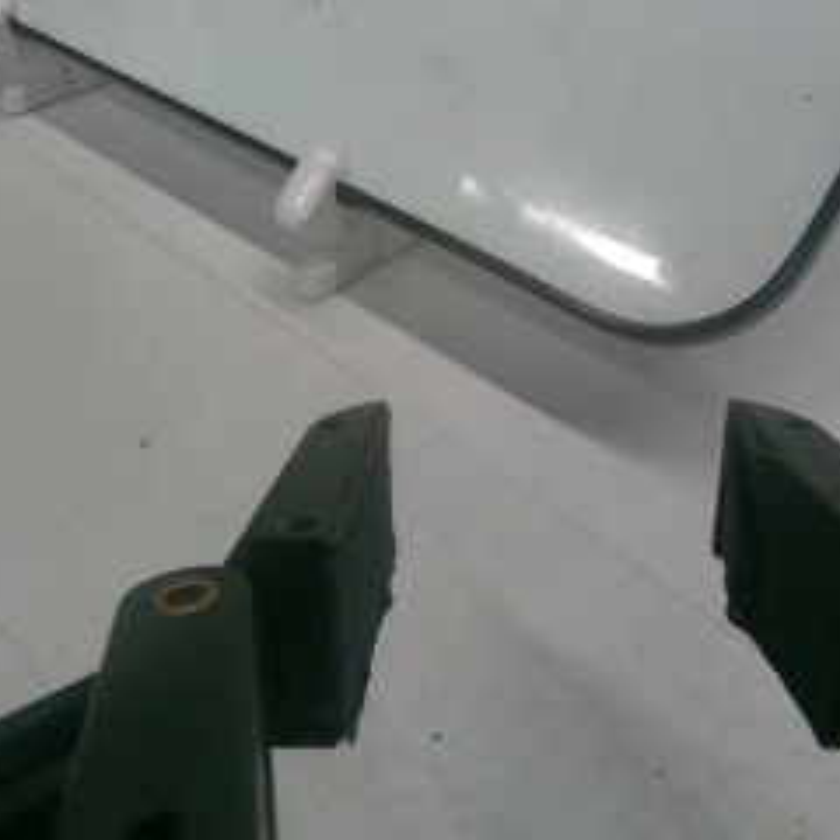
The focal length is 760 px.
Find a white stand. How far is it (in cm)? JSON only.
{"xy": [358, 239], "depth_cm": 20.9}
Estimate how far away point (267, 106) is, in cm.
21.0
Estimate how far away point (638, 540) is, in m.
0.16
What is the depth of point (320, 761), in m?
0.13
